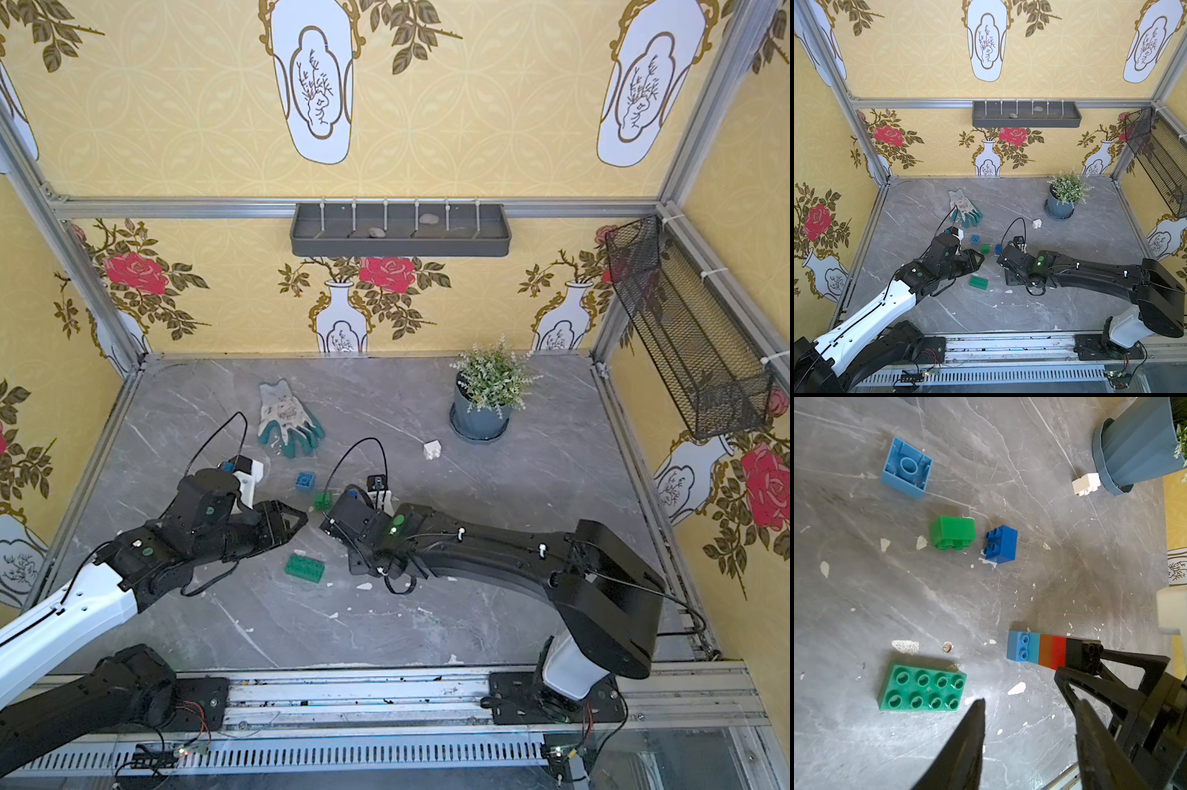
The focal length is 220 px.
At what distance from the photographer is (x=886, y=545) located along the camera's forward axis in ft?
0.676

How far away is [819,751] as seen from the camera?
0.181 meters

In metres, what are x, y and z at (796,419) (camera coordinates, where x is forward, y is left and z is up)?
(0.181, 0.137, 0.117)

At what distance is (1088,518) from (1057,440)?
126 mm

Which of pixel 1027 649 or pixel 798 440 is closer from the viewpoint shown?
pixel 798 440

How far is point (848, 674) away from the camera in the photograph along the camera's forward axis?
190mm

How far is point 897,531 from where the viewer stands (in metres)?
0.210

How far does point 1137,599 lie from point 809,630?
1.729 ft

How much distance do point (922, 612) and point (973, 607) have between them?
5.1 centimetres

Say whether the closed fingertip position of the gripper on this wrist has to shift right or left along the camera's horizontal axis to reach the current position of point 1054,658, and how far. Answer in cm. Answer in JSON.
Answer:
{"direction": "right", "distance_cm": 5.0}

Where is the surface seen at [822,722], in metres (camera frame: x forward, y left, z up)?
(0.182, 0.117, -0.087)

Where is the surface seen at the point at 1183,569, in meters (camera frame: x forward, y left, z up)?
(0.571, -0.582, 0.066)

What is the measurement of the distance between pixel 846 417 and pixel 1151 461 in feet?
1.317

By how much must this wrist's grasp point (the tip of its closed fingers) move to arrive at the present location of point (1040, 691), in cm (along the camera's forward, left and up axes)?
(19.2, -5.1, -7.3)

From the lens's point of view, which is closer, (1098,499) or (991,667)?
(991,667)

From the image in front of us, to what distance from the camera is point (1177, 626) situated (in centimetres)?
11.7

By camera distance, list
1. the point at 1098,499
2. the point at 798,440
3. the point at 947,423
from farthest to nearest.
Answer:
the point at 1098,499 → the point at 947,423 → the point at 798,440

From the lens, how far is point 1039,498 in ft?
0.986

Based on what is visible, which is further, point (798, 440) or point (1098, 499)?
point (1098, 499)

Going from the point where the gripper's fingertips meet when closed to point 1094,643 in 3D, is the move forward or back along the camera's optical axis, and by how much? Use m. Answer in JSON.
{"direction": "forward", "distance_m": 0.106}

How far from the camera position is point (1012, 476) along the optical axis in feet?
0.911

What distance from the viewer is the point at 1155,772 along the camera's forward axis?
123mm

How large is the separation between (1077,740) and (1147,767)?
0.090m

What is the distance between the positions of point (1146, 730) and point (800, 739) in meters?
0.240

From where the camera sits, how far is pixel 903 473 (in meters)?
0.197

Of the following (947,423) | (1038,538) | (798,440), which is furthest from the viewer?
(1038,538)

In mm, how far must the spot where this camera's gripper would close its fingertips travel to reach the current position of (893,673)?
130
